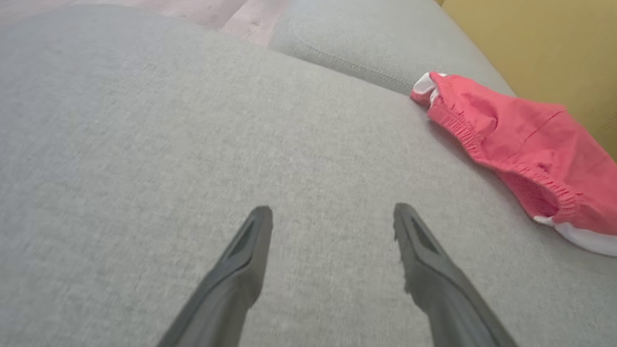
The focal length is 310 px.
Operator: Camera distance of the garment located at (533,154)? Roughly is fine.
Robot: 283 mm
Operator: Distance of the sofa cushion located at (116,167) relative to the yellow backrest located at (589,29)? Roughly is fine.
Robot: 843 mm
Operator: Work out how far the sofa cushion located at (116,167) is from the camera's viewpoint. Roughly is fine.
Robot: 184 mm
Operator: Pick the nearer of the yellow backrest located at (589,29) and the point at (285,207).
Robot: the point at (285,207)
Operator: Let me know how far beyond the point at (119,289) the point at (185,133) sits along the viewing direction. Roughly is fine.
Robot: 79 mm
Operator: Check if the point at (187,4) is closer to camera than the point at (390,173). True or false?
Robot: false
